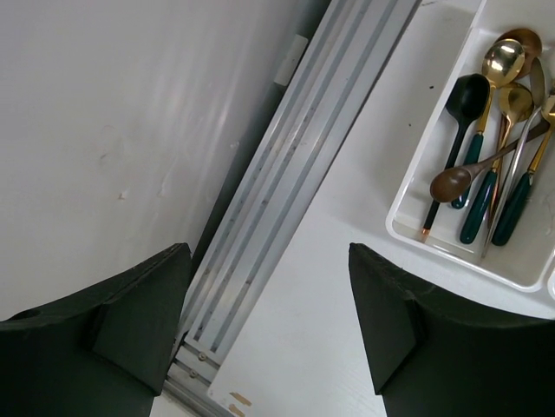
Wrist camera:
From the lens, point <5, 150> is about 18.7 cm away.
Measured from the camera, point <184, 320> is 49.8 cm away.
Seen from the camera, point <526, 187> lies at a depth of 35.3 cm.
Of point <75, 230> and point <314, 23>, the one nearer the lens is point <75, 230>.
